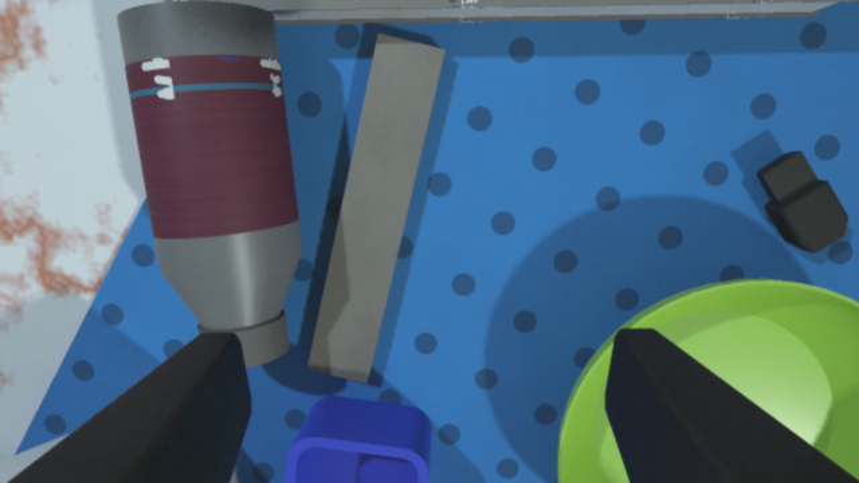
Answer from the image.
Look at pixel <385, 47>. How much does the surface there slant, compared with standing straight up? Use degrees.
90 degrees

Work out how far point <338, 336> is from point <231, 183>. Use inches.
3.0 inches

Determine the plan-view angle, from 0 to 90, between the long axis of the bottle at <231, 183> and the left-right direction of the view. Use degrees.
85 degrees

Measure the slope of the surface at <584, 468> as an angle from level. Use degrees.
45 degrees

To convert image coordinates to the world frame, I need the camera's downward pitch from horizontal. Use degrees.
80 degrees

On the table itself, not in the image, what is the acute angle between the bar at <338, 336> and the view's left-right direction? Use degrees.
77 degrees

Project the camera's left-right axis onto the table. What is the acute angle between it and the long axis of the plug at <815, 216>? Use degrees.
55 degrees

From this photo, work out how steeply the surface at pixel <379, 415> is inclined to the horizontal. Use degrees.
90 degrees

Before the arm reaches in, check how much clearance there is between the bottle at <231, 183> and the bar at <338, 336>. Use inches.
0.4 inches

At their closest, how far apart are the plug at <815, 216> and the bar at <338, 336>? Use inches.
4.7 inches

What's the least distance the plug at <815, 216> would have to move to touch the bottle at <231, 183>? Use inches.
6.5 inches

